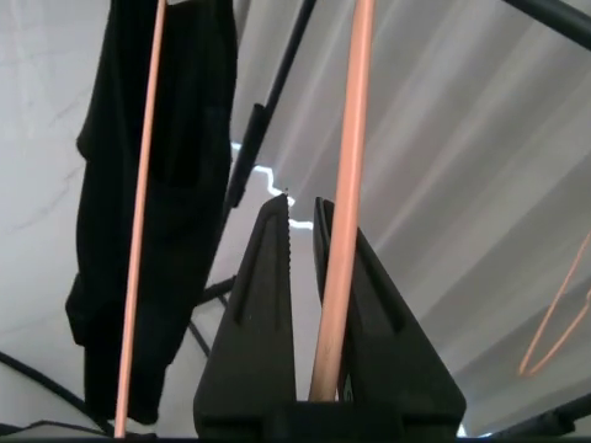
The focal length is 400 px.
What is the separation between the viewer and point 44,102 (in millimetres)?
1654

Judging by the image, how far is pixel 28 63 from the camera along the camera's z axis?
5.866 feet

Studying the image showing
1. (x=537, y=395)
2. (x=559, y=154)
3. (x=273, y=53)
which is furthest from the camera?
(x=273, y=53)

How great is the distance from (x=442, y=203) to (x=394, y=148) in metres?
0.23

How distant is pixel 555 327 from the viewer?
1.06 meters

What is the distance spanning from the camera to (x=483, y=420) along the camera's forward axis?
1255 mm

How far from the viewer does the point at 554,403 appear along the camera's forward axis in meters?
1.09

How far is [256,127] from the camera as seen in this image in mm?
842

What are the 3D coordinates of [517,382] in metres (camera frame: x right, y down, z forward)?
(0.634, 0.461, 1.169)

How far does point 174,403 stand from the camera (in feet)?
3.48

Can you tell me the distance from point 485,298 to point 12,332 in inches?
52.58

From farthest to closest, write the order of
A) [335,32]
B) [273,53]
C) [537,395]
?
[273,53]
[335,32]
[537,395]

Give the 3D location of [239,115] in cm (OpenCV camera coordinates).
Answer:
(-25.9, -49.0, 181.9)

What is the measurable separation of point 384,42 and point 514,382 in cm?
107.2

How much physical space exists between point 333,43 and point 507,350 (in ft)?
3.64

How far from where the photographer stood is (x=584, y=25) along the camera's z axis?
485 millimetres

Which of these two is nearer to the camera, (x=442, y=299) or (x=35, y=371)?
(x=35, y=371)

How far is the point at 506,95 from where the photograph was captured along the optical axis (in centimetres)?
101.7

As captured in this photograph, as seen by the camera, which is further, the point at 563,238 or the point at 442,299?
the point at 442,299

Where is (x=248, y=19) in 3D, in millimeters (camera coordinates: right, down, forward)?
(-201, -854, 1659)

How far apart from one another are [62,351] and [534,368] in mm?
1275

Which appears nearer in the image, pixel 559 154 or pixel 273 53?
pixel 559 154

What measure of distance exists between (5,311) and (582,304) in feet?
4.95
